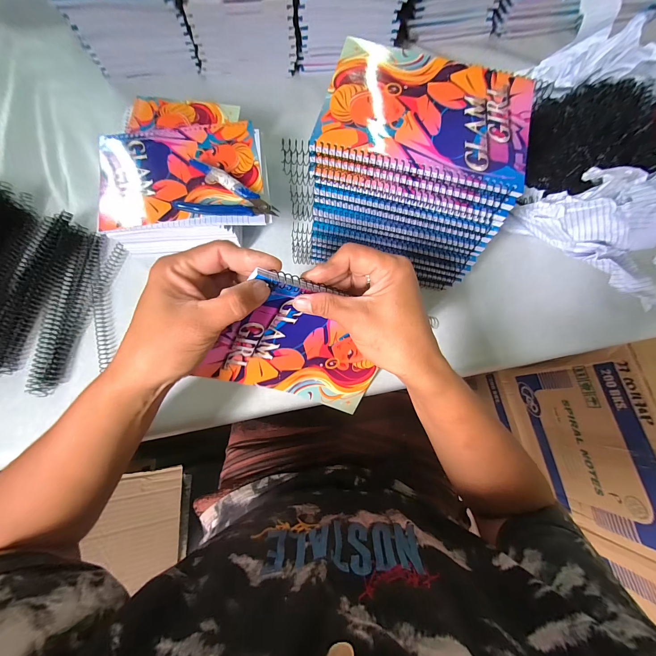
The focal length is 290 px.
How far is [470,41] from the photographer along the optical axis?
55.6 cm

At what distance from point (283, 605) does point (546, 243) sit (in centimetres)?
50.8

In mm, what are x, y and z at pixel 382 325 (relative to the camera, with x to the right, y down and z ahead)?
(37, -2, 194)

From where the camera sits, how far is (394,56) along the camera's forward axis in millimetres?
295

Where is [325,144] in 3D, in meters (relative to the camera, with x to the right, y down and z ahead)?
(-0.002, -0.168, 0.265)

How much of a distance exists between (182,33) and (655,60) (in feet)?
2.139

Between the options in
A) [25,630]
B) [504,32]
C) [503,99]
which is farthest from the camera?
[504,32]

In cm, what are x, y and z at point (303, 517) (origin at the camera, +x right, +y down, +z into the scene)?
(-2.4, 18.5, 28.2)

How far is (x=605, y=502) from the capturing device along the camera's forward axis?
0.499 meters

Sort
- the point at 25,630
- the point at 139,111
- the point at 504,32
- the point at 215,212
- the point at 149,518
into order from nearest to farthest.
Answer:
the point at 25,630 < the point at 215,212 < the point at 139,111 < the point at 149,518 < the point at 504,32

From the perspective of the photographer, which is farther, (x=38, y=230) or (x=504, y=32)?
(x=504, y=32)

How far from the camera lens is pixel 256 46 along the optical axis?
0.461m

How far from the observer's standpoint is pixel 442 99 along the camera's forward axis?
0.283 metres

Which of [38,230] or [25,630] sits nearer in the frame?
[25,630]

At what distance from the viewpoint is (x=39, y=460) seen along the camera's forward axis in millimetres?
206

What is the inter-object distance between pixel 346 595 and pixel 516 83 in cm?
48.1

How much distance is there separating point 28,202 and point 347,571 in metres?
0.587

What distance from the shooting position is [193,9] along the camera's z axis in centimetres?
41.3

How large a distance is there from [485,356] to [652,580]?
475 millimetres

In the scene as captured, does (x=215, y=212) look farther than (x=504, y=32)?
No

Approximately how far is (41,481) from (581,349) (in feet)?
1.911

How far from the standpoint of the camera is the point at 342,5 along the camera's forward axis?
438mm

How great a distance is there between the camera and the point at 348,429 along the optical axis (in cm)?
43.7
